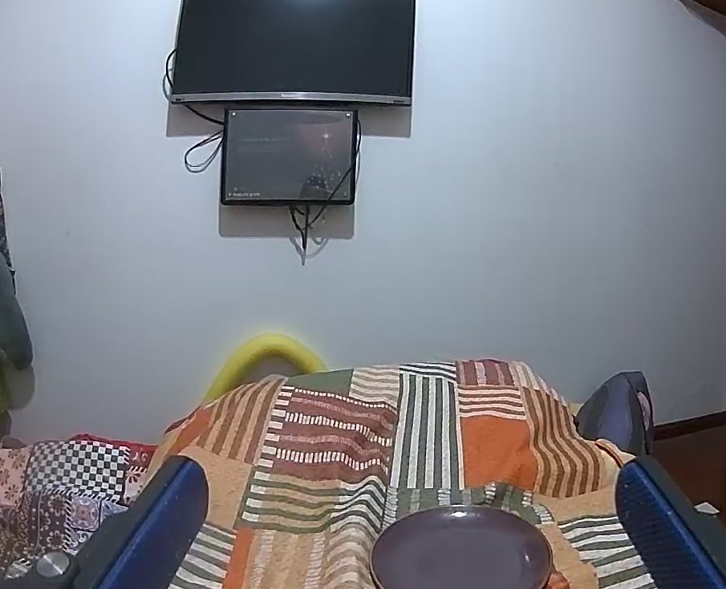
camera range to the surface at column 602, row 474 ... 0.67 m
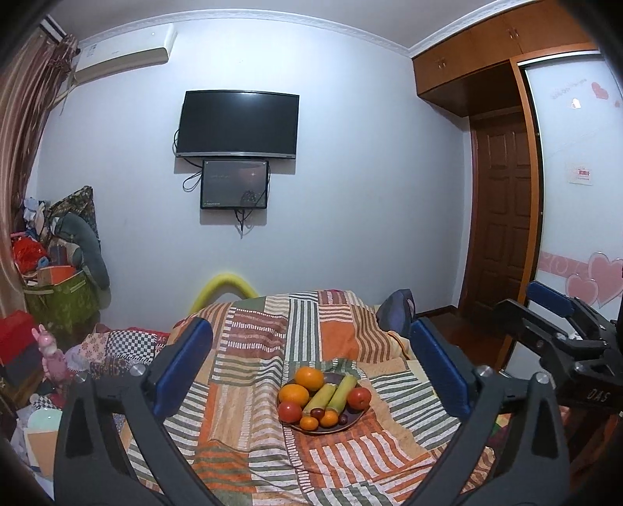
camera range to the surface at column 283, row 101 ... 1.28 m
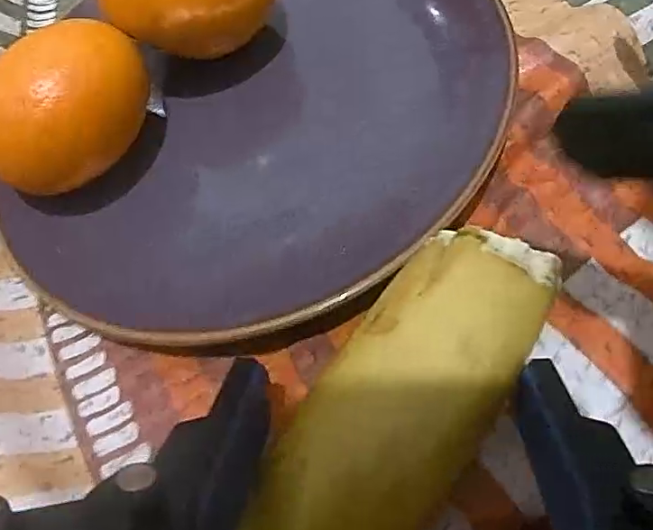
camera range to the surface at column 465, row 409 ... 0.11 m
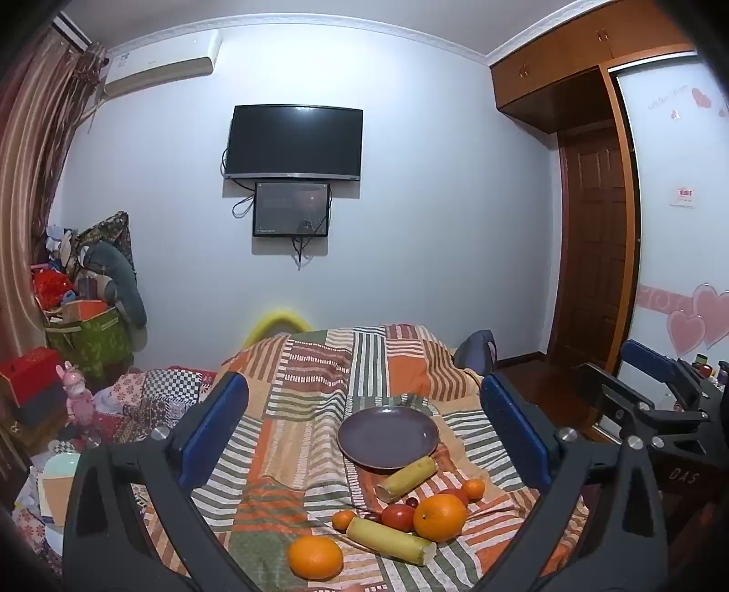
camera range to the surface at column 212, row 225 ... 1.32 m
